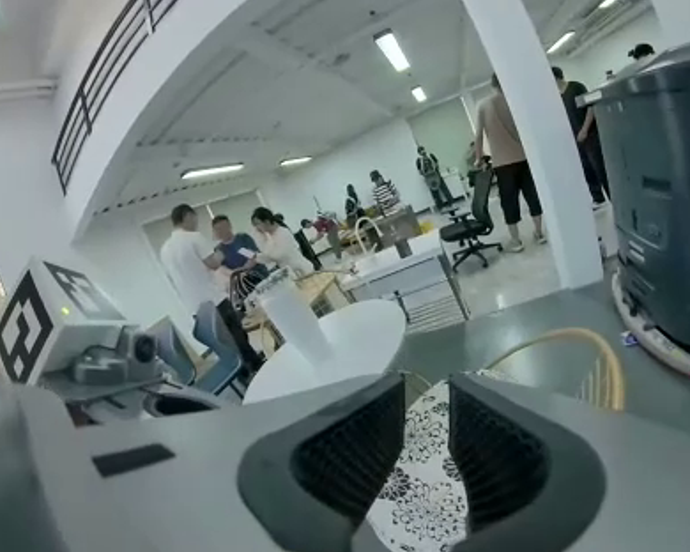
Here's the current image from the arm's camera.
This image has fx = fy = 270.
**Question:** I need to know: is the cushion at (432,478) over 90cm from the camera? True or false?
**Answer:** false

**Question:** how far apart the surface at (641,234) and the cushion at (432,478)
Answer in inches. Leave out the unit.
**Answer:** 38.5

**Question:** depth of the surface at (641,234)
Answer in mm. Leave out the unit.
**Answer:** 534

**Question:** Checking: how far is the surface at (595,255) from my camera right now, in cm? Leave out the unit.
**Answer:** 102.5

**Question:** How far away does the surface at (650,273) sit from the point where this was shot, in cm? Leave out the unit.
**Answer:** 54.0

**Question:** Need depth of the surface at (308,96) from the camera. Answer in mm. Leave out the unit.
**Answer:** 3429

